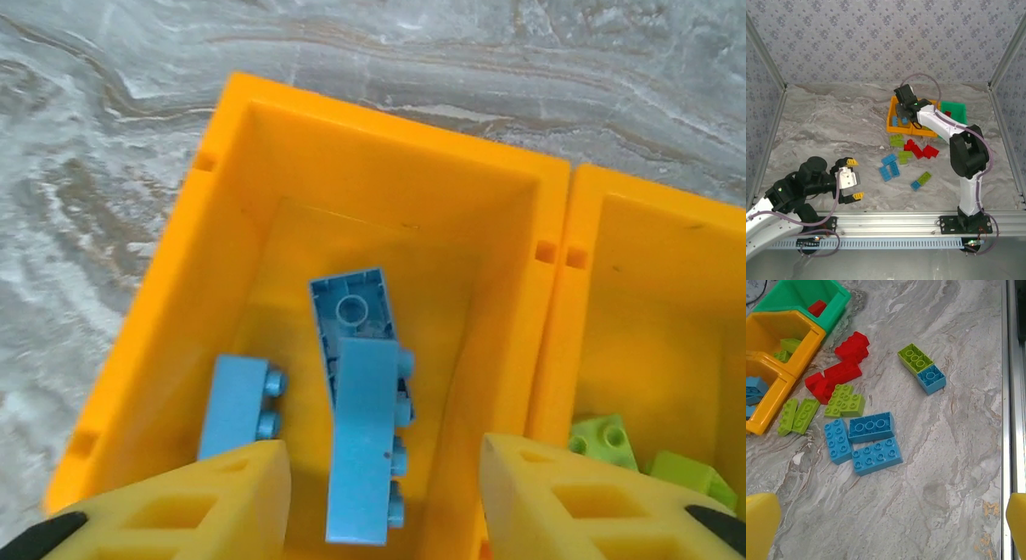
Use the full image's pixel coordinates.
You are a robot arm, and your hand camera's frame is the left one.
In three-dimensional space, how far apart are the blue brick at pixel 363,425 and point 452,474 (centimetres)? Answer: 3.7 centimeters
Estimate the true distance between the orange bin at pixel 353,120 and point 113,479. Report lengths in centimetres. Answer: 13.3 centimeters
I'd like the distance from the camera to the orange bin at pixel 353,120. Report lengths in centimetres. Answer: 15.8 centimeters
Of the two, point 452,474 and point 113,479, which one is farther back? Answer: point 452,474
